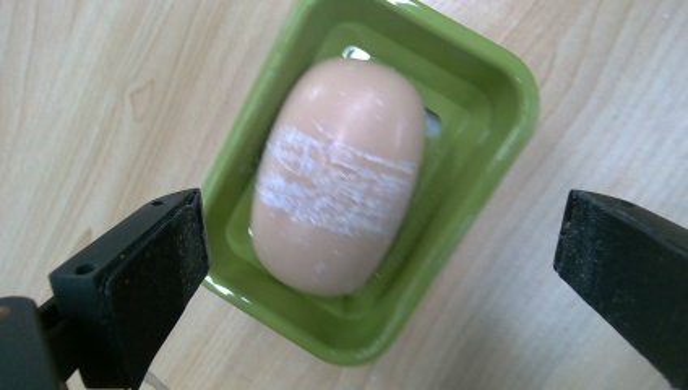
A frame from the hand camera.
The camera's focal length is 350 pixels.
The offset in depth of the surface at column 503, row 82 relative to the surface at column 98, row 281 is 6 cm.
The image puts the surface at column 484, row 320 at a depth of 16 cm.
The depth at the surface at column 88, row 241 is 18 cm.
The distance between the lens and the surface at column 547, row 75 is 14 cm.
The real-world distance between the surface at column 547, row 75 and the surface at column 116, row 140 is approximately 20 cm.
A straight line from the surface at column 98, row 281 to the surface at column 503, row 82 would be 12 cm long.
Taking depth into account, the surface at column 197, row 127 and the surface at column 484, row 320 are 16 cm apart.
